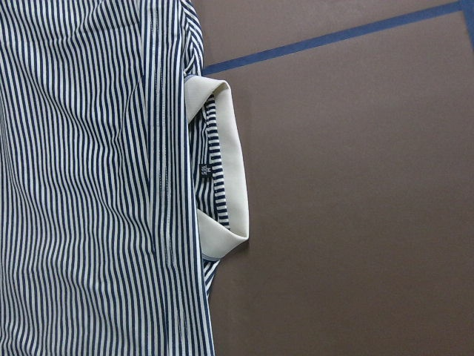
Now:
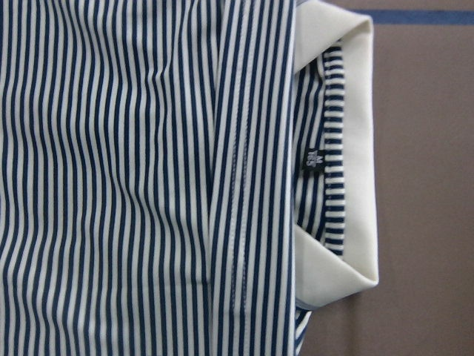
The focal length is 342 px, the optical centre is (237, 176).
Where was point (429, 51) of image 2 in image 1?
[271, 89]
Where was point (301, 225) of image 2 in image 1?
[204, 210]
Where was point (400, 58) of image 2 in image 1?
[254, 98]
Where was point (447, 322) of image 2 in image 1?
[303, 259]
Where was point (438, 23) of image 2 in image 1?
[275, 70]
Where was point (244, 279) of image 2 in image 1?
[171, 246]
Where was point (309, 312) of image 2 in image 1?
[216, 263]
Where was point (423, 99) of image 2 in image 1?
[271, 120]
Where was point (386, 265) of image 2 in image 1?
[259, 228]
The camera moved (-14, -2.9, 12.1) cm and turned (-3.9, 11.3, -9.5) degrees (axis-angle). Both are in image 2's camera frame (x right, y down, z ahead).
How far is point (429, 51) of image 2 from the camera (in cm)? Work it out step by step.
Match in image 1: (271, 89)
Lens distortion: small
Corrected for the turn = (271, 89) rotated by (3.9, -11.3, 9.5) degrees = (220, 66)
Parallax in x = 220 − 429 = -209 px
Pixels from centre = 220 − 237 = -17 px
Depth = (focal length × move right − pixels from centre × move ahead) ÷ parallax = (342 × (-14) − (-17) × 12.1) ÷ (-209) = (-4788 − (-205.7)) ÷ (-209) = -4582.3 ÷ (-209) = 21.9 cm
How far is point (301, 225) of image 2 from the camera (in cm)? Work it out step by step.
Match in image 1: (204, 210)
Lens distortion: small
Corrected for the turn = (204, 210) rotated by (3.9, -11.3, 9.5) degrees = (131, 176)
Parallax in x = 131 − 301 = -170 px
Pixels from centre = 131 − 237 = -106 px
Depth = (focal length × move right − pixels from centre × move ahead) ÷ parallax = (342 × (-14) − (-106) × 12.1) ÷ (-170) = (-4788 − (-1282.6)) ÷ (-170) = -3505.4 ÷ (-170) = 20.6 cm
